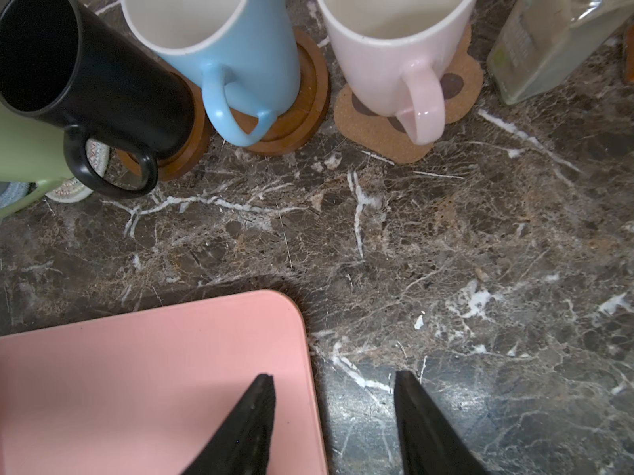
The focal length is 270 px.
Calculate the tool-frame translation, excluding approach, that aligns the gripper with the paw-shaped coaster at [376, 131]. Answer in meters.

It's 0.038 m right and 0.060 m up.

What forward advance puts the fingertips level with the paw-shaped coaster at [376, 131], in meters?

Around 0.174 m forward.

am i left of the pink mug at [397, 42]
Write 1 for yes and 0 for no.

1

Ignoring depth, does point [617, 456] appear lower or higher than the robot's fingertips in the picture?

In the picture, point [617, 456] appears lower than the robot's fingertips.

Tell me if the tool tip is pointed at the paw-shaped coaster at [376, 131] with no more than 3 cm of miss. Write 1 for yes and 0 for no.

0

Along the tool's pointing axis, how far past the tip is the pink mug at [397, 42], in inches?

About 3.2 in.

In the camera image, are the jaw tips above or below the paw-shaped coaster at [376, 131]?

The jaw tips appear below the paw-shaped coaster at [376, 131] in the camera image.

